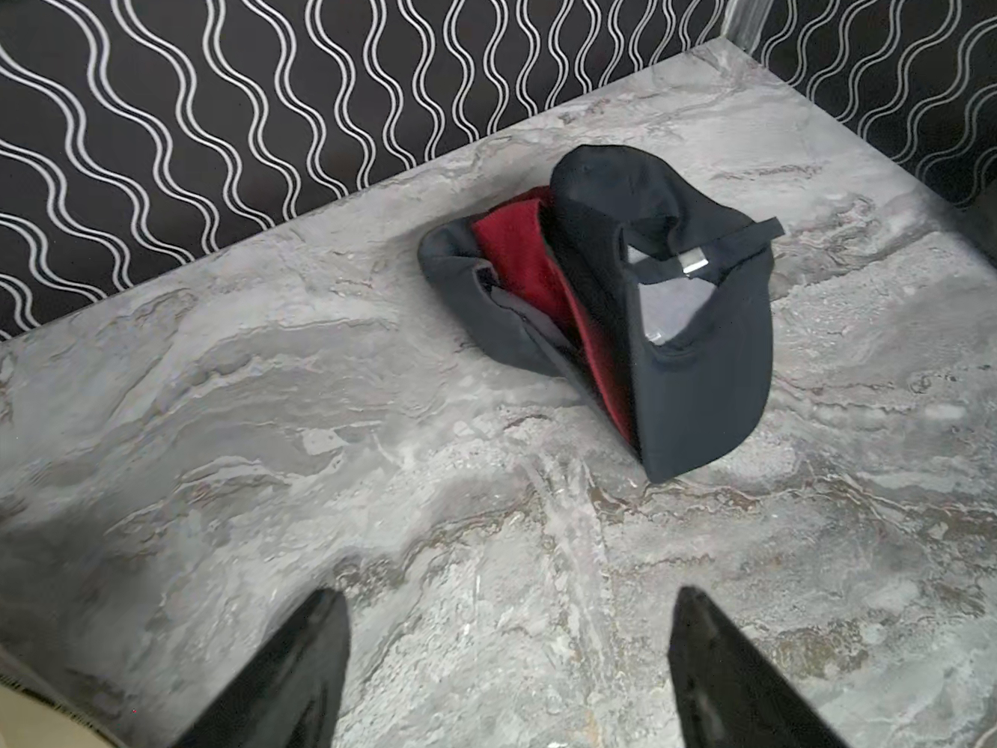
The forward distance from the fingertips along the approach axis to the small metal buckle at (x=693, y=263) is 12.5 in.
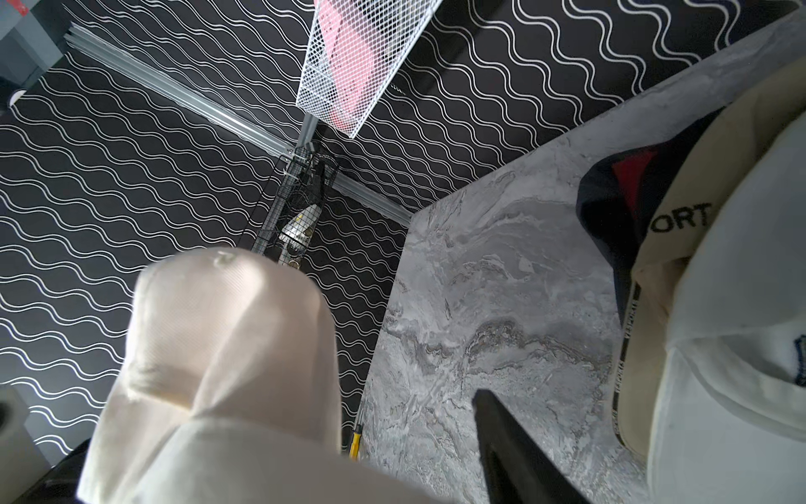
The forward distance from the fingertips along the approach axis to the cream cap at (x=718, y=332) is 1.7 in.
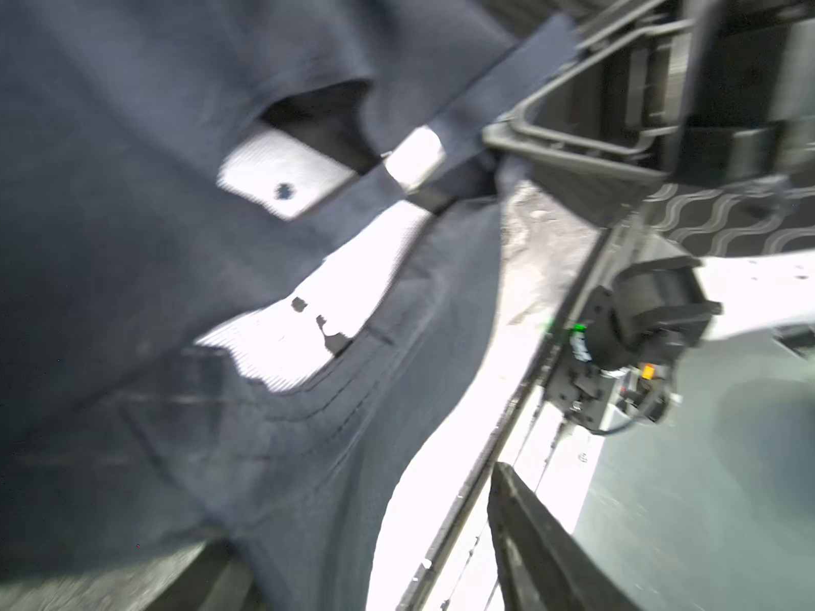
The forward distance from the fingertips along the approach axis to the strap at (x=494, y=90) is 3.6 in.
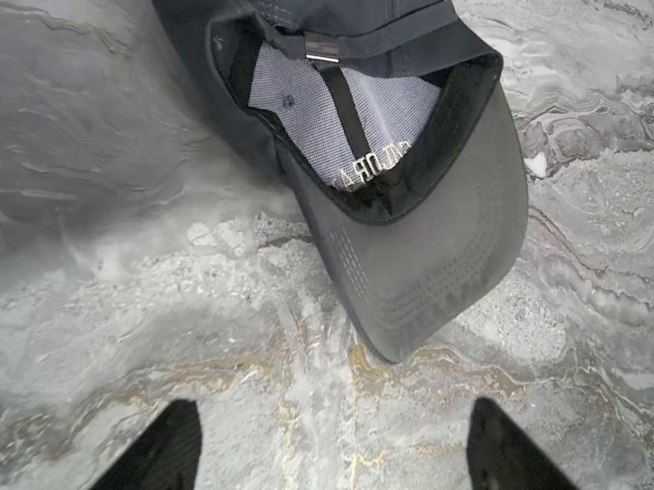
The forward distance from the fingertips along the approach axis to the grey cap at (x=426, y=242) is 5.4 in.
